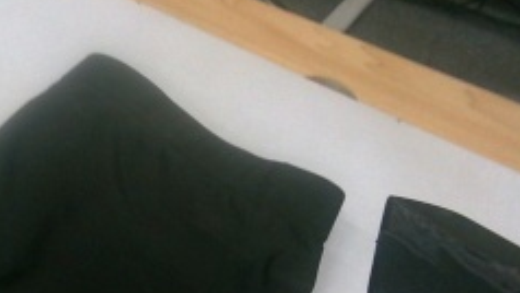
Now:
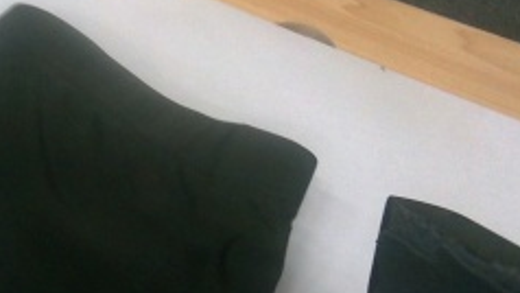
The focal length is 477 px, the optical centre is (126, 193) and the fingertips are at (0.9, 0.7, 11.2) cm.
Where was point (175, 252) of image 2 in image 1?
[226, 265]
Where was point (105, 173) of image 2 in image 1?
[170, 198]
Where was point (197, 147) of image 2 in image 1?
[246, 179]
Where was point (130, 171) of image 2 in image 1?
[189, 197]
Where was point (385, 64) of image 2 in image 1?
[401, 117]
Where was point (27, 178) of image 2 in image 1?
[104, 200]
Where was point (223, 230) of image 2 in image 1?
[266, 248]
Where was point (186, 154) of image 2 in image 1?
[237, 185]
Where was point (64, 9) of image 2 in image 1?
[132, 59]
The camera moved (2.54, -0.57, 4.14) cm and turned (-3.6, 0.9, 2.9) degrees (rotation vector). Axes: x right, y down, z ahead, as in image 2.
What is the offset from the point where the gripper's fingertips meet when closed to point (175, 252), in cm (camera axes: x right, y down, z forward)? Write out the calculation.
Same point in image 1: (226, 265)
Lens distortion: small
Corrected for the turn = (226, 265) rotated by (3.6, -0.9, -2.9) degrees = (220, 230)
Shift in x = 220 - 175 = 45 px
Pixels from centre = 220 - 126 = 94 px
Depth = (focal length · move right - pixels from centre · move ahead) / shift = (477 · 2.54 - 94 · 4.14) / 45 = (1211.58 - 389.16) / 45 = 822.42 / 45 = 18.3 cm
Right of the camera = (x - centre x) · depth / focal length = (175 - 126) · 18.3 / 477 = 1.9 cm
Down from the camera = (y - centre y) · depth / focal length = (252 - 193) · 18.3 / 477 = 2.3 cm
Offset = (right, down, depth) - fingertips = (1.9, 2.3, 18.3) - (0.9, 0.7, 11.2) = (1.0, 1.6, 7.1) cm
Would closing now pinch that exact spot? no
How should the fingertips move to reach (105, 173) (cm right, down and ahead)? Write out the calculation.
Same point in image 1: (170, 198)
Lens distortion: small
Corrected for the turn = (170, 198) rotated by (3.6, -0.9, -2.9) degrees = (162, 166)
Shift in x = 162 - 105 = 57 px
Pixels from centre = 162 - 126 = 36 px
Depth = (focal length · move right - pixels from centre · move ahead) / shift = (477 · 2.54 - 36 · 4.14) / 57 = (1211.58 - 149.04) / 57 = 1062.54 / 57 = 18.6 cm
Right of the camera = (x - centre x) · depth / focal length = (105 - 126) · 18.6 / 477 = -0.8 cm
Down from the camera = (y - centre y) · depth / focal length = (173 - 193) · 18.6 / 477 = -0.8 cm
Offset = (right, down, depth) - fingertips = (-0.8, -0.8, 18.6) - (0.9, 0.7, 11.2) = (-1.7, -1.5, 7.4) cm
Would closing now pinch that exact spot? no
